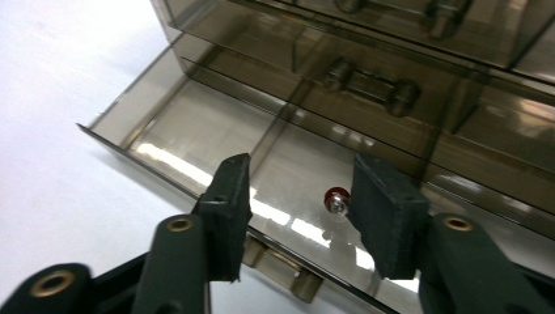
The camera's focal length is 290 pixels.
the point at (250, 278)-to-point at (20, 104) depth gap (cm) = 5.9
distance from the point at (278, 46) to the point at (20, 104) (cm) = 18.0
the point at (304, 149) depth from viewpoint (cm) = 15.5
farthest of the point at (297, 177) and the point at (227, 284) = point at (297, 177)
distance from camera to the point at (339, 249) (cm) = 12.9
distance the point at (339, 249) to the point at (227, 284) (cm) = 5.3
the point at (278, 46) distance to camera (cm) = 12.4
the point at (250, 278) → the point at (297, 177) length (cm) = 5.3
